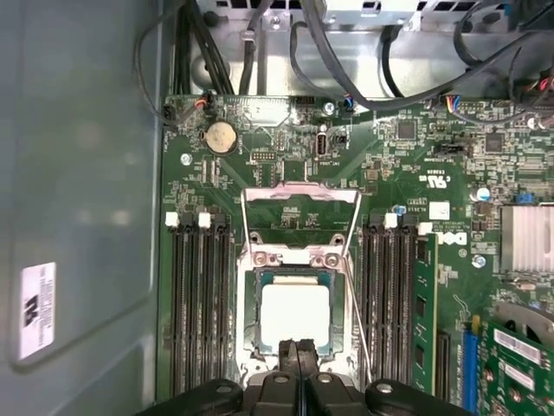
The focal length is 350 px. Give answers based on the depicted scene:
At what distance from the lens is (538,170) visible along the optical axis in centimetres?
22.5

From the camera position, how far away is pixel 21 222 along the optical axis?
10.9cm

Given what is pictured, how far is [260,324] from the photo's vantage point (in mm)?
220

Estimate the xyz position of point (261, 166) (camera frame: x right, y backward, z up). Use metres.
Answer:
(-0.009, -0.229, 0.030)

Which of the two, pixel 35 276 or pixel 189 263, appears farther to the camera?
pixel 189 263

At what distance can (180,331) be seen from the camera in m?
0.225

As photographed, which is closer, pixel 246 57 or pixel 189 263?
pixel 189 263

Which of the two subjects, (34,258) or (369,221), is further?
(369,221)

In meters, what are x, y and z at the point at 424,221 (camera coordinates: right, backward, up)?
(0.099, -0.226, -0.007)

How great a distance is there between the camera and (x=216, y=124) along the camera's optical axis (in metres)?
0.224

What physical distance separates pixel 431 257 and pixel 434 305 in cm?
2.7

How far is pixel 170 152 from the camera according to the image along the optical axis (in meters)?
0.230

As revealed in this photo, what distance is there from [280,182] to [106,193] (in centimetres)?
10.4

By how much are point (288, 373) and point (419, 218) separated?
0.508 ft

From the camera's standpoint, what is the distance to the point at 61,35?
0.126 meters

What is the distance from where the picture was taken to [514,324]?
7.29 inches

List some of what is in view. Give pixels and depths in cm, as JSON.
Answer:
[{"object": "cpu", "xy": [294, 311], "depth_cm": 21.7}, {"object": "open socket", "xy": [249, 298], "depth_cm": 22.5}]

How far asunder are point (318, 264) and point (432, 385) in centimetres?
9.4
